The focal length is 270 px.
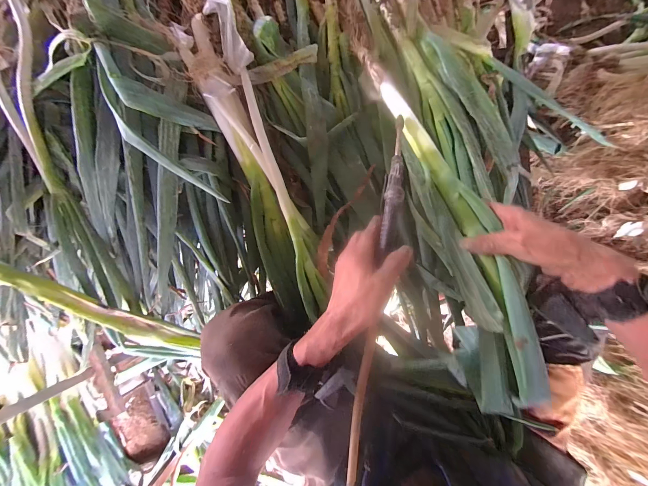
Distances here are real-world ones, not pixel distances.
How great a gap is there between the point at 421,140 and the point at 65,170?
575mm

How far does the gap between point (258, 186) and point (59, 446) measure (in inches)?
30.07

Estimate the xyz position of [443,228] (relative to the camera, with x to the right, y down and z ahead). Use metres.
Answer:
(0.166, -0.021, 0.378)

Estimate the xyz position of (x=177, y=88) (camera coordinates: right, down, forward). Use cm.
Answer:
(-25.4, -26.7, 47.1)

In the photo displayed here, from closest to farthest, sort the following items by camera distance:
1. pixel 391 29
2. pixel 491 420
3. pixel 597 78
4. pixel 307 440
pixel 307 440, pixel 491 420, pixel 391 29, pixel 597 78

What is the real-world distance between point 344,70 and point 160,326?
0.596 meters

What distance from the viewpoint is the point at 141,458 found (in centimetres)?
89.1

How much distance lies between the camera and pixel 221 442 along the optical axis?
12.56 inches

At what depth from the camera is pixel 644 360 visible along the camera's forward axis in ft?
0.916

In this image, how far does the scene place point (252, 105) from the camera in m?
0.500

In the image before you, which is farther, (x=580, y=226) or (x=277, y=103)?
(x=580, y=226)

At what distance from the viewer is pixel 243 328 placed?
0.382m

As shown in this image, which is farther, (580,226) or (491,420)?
(580,226)

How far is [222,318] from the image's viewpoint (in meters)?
0.385

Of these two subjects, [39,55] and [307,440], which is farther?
[39,55]

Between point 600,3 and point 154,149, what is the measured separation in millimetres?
1558

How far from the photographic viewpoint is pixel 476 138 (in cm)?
46.4

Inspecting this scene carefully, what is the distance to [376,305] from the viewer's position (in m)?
0.310

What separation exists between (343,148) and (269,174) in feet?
0.494

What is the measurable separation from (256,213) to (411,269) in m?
0.314

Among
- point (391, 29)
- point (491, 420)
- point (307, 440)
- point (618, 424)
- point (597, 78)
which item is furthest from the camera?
point (597, 78)

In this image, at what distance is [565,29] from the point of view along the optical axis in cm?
97.6

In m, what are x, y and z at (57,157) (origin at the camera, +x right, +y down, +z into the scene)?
(-0.432, -0.139, 0.441)
